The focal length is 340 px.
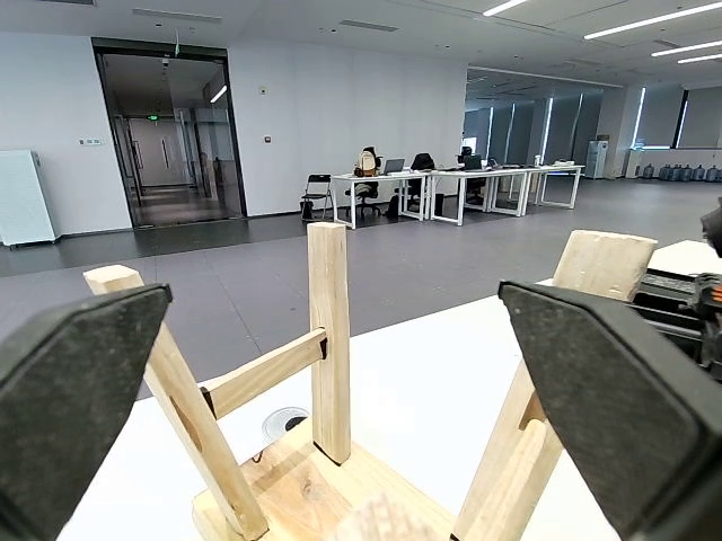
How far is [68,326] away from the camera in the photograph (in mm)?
66

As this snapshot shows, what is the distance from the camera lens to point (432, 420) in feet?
1.264

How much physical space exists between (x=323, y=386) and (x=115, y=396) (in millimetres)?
216

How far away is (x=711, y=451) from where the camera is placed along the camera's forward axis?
47mm

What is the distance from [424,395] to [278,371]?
0.242 metres

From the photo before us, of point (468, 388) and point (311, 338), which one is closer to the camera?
point (311, 338)

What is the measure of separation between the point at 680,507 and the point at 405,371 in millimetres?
426

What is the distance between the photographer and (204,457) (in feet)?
0.654

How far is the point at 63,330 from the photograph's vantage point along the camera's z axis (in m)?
0.065

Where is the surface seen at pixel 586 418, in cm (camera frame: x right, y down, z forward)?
(4.5, 2.7, 6.8)

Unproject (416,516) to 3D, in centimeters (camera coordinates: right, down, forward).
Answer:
(4.3, 16.7, 24.5)

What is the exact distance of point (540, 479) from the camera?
0.551 ft

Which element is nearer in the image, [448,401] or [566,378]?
[566,378]

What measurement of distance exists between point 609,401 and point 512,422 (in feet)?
0.432

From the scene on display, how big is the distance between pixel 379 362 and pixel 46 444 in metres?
0.446

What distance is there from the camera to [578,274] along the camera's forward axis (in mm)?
115

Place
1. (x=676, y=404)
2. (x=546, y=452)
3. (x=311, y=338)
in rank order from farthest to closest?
(x=311, y=338) → (x=546, y=452) → (x=676, y=404)

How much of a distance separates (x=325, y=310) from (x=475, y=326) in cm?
39.4

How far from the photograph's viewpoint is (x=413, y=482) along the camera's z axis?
0.309 meters

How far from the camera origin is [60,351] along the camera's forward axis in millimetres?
64

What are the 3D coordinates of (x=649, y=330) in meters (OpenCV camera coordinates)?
(0.053, 0.009, 0.062)

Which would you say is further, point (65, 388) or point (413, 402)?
point (413, 402)

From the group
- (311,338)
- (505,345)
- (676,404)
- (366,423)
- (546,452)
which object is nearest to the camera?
(676,404)
